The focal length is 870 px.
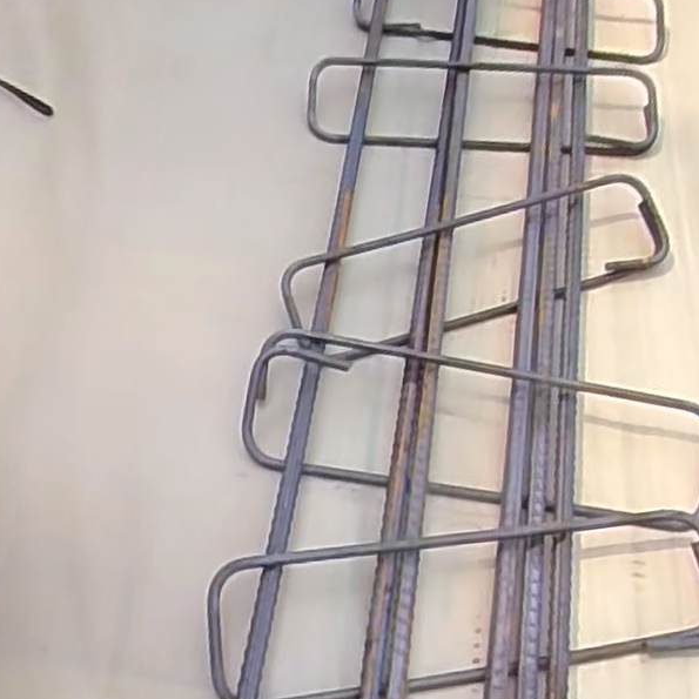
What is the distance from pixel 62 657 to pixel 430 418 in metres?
0.27

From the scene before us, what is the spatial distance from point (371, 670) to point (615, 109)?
58.3cm

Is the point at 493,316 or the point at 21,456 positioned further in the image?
the point at 493,316

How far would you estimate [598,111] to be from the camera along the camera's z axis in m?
0.83

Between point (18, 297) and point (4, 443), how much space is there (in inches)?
4.42

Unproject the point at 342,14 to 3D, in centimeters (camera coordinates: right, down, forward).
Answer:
(-0.7, -34.0, 87.7)

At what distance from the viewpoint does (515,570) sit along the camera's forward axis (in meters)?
0.52

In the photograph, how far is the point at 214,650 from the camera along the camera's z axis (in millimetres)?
477

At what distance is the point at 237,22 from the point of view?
864 mm

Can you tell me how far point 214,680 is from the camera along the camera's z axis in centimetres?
47.1

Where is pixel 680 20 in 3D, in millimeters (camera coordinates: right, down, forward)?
(347, -345, 922)

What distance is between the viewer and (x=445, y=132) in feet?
2.53

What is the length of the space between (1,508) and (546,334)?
0.39 m

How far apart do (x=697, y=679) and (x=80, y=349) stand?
0.45 m

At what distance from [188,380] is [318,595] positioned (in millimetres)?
174

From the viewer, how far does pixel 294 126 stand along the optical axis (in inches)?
31.08

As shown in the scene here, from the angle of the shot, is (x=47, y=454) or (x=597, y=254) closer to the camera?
(x=47, y=454)

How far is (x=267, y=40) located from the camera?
34.19 inches

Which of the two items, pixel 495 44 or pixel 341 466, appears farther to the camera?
pixel 495 44

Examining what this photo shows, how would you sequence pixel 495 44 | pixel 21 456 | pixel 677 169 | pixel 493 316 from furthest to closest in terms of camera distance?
pixel 495 44 > pixel 677 169 > pixel 493 316 > pixel 21 456

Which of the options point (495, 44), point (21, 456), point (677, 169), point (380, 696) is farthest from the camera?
point (495, 44)

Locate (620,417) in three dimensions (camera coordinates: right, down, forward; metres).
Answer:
(0.187, 0.047, 0.606)

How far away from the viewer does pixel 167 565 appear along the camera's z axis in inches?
20.40
